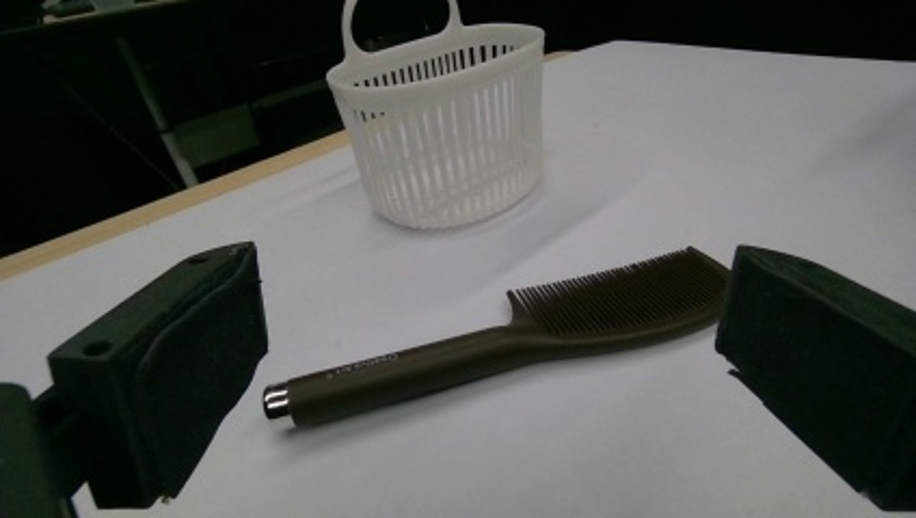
- To make the handle at (351, 389)'s bounding box enclose the comb at (631, 307) as well, do you extend it on the right or left side? Answer in JSON.
- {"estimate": "right"}
- From the viewpoint of someone facing the lens, which side is the handle at (351, 389) on when compared to the comb at (631, 307), right or left? Answer in JSON.
- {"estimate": "right"}
